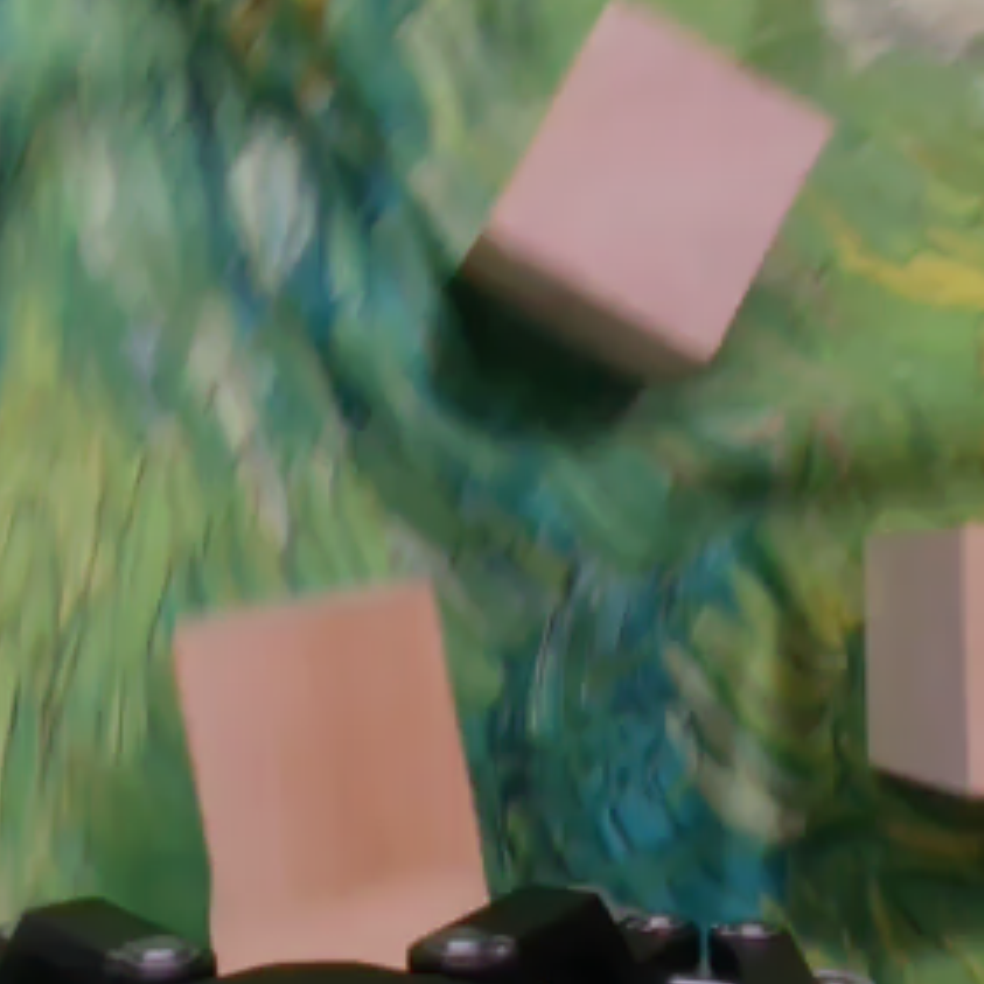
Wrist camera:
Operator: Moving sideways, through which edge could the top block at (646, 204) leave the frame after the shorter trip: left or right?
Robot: right
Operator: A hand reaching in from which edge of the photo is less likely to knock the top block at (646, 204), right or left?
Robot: left
